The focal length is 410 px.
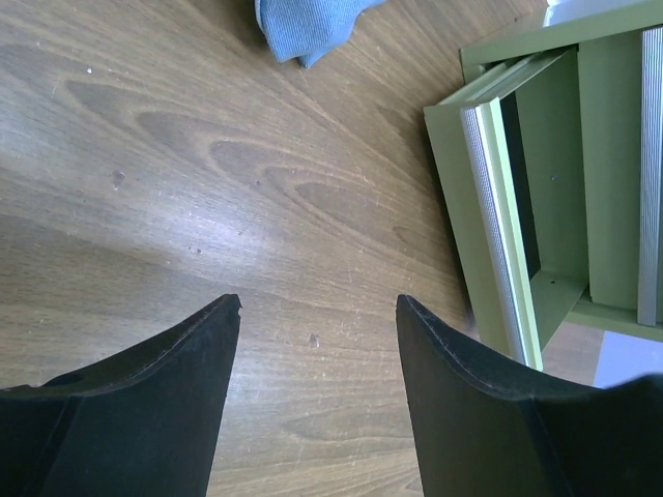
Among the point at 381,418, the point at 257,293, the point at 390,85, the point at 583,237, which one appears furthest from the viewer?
the point at 583,237

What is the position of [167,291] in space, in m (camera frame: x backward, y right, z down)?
(-0.196, -0.081, 0.018)

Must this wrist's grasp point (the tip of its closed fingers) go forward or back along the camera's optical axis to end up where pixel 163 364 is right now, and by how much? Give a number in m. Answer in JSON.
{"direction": "back", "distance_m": 0.064}

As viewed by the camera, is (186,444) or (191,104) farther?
(191,104)

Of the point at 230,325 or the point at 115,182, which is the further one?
the point at 115,182

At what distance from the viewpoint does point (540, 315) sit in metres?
0.393

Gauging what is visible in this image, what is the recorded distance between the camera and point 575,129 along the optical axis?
342mm

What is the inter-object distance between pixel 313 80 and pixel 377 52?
6.2 cm

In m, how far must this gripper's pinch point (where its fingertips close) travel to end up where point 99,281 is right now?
0.100

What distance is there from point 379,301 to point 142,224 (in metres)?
0.178

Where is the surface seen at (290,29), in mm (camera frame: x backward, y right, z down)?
(-186, -20, -103)

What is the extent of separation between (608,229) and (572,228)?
0.054m

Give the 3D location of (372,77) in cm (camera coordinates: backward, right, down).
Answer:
(-27.1, 2.6, -11.8)

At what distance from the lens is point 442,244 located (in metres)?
0.353

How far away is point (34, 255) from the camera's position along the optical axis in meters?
0.159

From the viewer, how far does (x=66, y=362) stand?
171 mm

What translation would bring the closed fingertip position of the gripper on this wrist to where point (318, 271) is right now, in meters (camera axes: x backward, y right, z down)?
(-0.111, -0.004, -0.007)

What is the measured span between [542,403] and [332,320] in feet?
0.760

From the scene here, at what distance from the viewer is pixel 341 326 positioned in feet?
0.919

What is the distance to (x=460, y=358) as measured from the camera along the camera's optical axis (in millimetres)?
87

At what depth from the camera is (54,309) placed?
6.52 inches

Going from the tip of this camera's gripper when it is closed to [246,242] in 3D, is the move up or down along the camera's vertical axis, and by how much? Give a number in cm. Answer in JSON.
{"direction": "up", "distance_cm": 2.5}

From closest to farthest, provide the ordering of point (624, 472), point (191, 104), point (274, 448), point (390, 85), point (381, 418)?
1. point (624, 472)
2. point (191, 104)
3. point (274, 448)
4. point (390, 85)
5. point (381, 418)

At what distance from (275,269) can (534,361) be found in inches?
9.46

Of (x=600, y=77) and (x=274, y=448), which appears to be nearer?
(x=274, y=448)

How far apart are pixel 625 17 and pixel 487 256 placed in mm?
173

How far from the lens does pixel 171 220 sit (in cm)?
19.3
